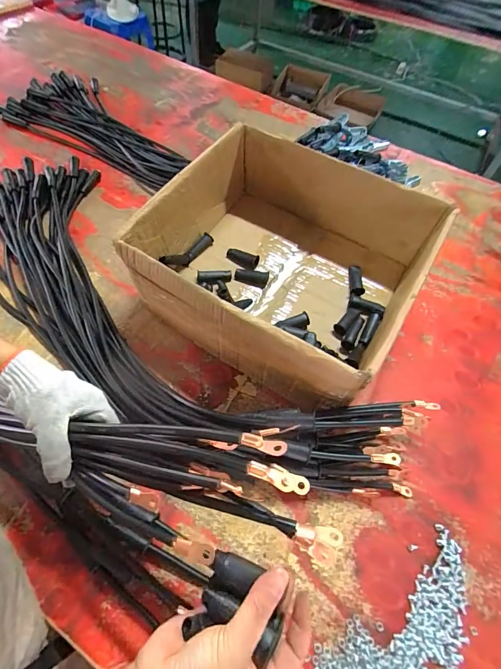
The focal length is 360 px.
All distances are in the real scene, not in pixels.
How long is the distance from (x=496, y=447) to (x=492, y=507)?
0.310ft

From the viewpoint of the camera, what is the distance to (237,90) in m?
1.132

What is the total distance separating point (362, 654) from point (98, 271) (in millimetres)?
686

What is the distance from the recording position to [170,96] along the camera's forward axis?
1.085 m

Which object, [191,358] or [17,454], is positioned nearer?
[17,454]

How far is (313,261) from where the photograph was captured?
686 millimetres

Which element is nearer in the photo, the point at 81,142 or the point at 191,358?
the point at 191,358

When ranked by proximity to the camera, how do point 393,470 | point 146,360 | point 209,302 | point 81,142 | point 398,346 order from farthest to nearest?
point 81,142 > point 398,346 > point 146,360 > point 393,470 > point 209,302

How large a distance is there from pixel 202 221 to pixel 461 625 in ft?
2.318

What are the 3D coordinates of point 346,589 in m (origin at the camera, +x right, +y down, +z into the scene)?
(0.116, 0.309, 0.448)

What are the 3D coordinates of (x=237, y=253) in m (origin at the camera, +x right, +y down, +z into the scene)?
(-0.026, -0.156, 0.676)

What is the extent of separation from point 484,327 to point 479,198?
0.432 meters

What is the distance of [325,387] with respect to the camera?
47.2 centimetres

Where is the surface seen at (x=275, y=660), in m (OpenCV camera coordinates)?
(0.018, 0.235, 0.266)

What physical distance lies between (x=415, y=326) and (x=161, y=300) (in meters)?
0.469

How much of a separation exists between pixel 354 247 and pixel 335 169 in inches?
6.32

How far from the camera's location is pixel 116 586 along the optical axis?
422 mm

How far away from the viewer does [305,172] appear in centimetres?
64.8

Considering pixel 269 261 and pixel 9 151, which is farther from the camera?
pixel 9 151

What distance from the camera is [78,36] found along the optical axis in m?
1.281

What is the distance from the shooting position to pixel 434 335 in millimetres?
669

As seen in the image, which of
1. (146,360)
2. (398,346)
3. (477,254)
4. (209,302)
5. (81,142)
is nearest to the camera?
(209,302)

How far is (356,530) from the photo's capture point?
0.484 m
